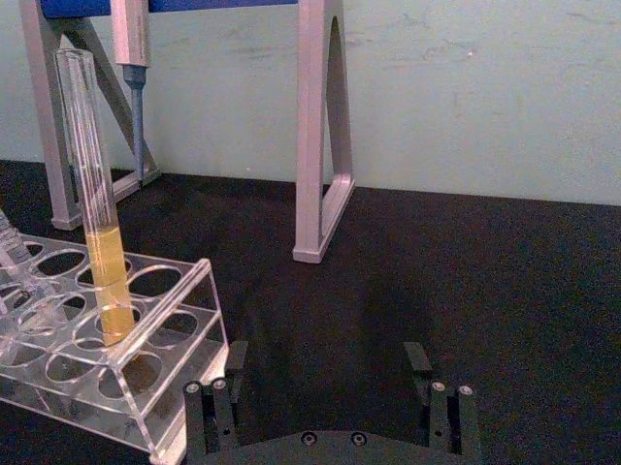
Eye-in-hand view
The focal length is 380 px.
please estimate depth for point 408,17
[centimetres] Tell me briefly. Relative to the camera, point 408,17 sits at a depth of 38.0 centimetres.
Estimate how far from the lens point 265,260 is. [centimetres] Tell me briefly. Measured from the camera, point 265,260 is 34.6 centimetres away.
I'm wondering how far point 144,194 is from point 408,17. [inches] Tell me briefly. Taking depth into account, point 408,17 and point 144,194 are 14.5 inches apart.
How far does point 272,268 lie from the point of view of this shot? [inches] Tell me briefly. From the lens, point 272,268 is about 13.2 inches away.
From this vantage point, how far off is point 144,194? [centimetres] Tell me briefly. Point 144,194 sits 48.8 centimetres from the camera.
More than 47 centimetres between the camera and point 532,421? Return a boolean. False
